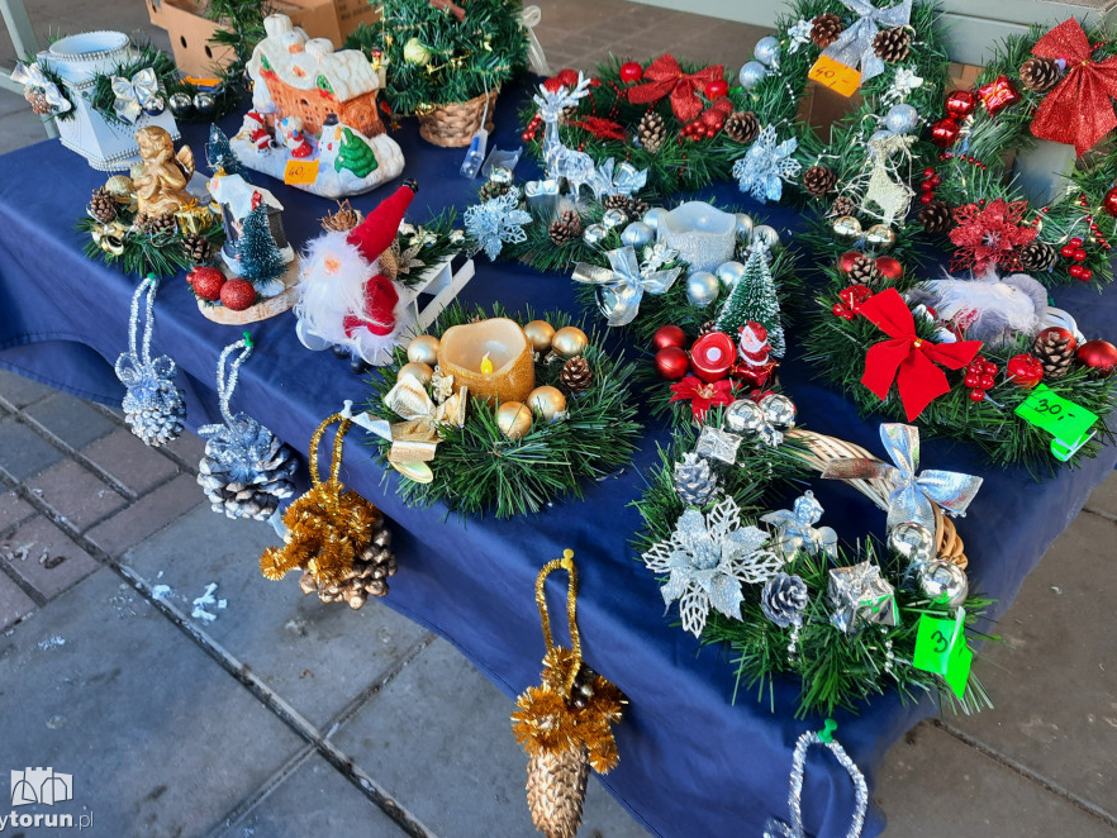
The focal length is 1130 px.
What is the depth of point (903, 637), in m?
0.86
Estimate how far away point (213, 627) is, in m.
1.54
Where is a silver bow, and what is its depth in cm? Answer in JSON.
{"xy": [907, 481], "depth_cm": 94.8}
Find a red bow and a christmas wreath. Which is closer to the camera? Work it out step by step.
Red bow: pixel (1080, 89), depth ≈ 117.6 cm
Christmas wreath: pixel (504, 413), depth ≈ 100.8 cm
Depths: 100.8 < 117.6
Closer: christmas wreath
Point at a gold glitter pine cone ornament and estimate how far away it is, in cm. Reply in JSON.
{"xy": [332, 536], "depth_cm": 117.0}
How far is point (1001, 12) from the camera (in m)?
1.35
